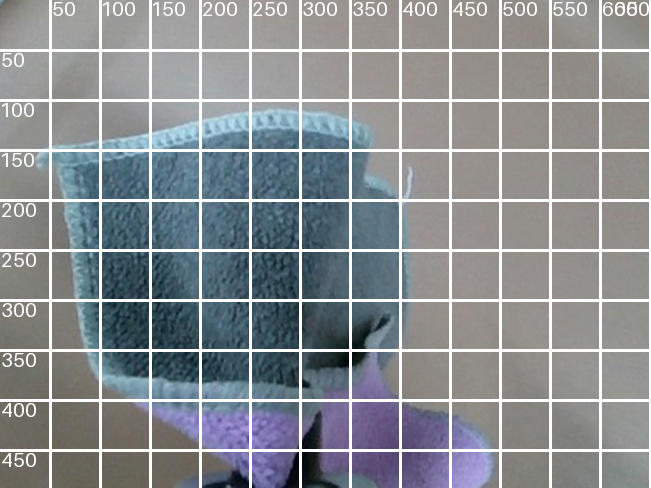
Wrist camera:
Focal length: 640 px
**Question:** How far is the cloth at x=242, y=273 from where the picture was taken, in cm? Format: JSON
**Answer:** {"answer_cm": 16.7}

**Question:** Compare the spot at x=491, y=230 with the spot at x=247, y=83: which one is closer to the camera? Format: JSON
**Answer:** {"answer": "spot at x=491, y=230"}

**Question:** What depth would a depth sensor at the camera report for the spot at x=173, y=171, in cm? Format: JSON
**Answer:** {"answer_cm": 16.9}

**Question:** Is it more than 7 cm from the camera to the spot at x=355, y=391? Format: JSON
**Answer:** {"answer": true}

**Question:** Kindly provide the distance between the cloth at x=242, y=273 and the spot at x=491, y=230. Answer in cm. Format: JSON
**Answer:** {"answer_cm": 30.6}

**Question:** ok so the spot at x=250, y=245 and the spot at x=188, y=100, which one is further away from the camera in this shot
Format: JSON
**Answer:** {"answer": "spot at x=188, y=100"}

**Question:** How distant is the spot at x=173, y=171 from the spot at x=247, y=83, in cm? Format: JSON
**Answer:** {"answer_cm": 36.0}

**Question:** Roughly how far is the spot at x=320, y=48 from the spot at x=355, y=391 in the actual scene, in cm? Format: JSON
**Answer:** {"answer_cm": 38.1}

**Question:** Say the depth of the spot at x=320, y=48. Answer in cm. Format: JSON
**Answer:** {"answer_cm": 50.1}

